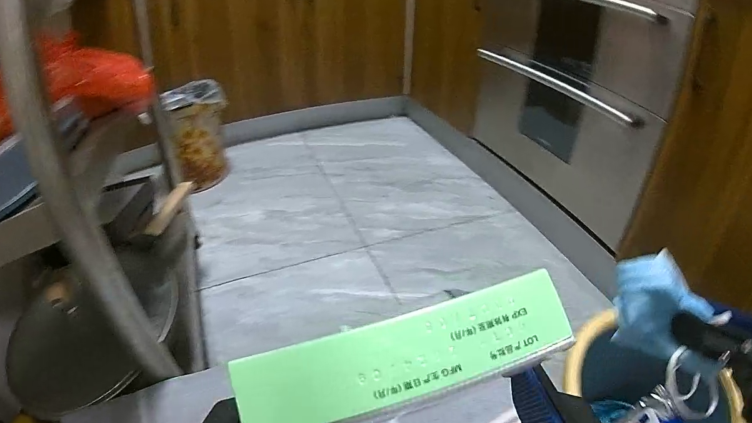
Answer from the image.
### Between saying the plastic bottle seen at <655, 418> is on the photo's right and saying it is on the photo's left, which is accurate, the first or the second?
a. the second
b. the first
b.

### Suppose you list the objects from nearest to farthest relative to the camera. Is the mask seen at <649, 303> listed later than the oven seen at <577, 62>?
a. yes
b. no
b.

### If the rule is 'grab the mask seen at <649, 303> unless it is farther from the camera than the oven seen at <577, 62>', should the mask seen at <649, 303> be grabbed?
a. no
b. yes
b.

### Which of the plastic bottle seen at <655, 418> or the oven seen at <577, 62> would a wiper moving downward from the image's top border reach sooner?
a. the oven
b. the plastic bottle
a.

